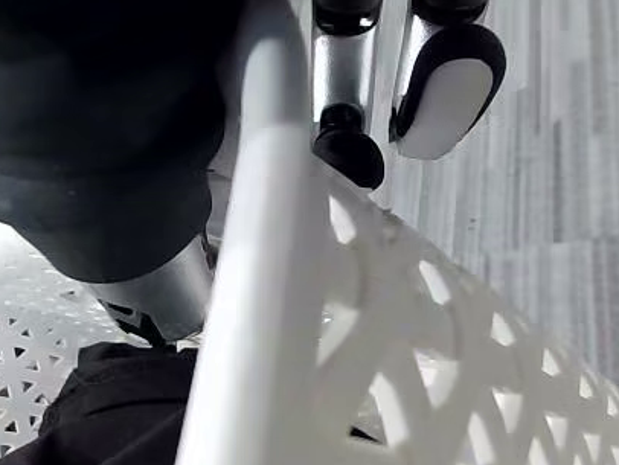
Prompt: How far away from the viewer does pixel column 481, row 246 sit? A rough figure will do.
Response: 84 centimetres from the camera.

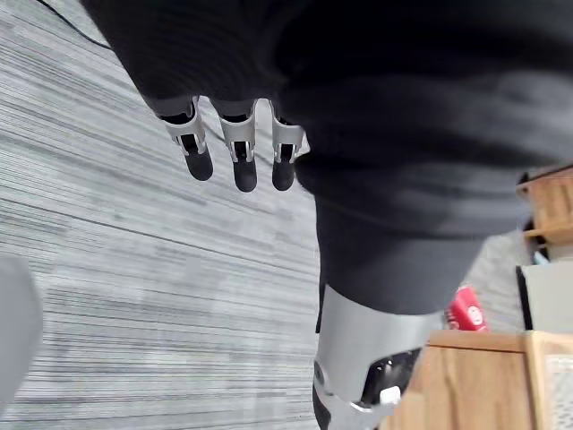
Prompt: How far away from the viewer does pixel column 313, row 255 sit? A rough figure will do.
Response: 85 centimetres from the camera.

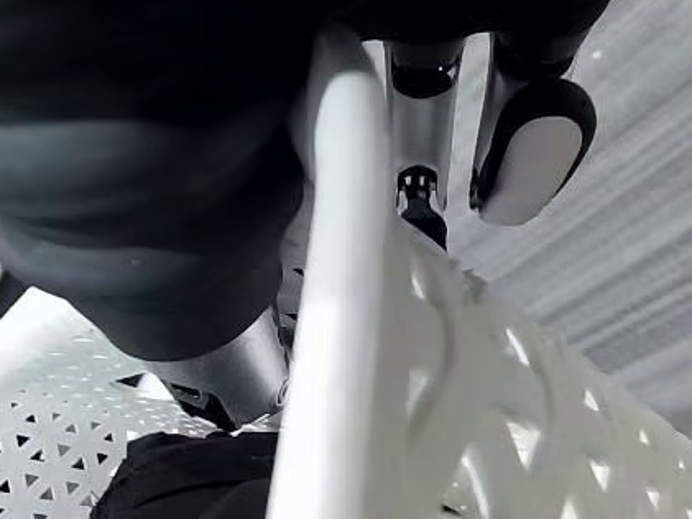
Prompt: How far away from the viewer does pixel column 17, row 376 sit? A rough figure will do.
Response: 20 centimetres from the camera.

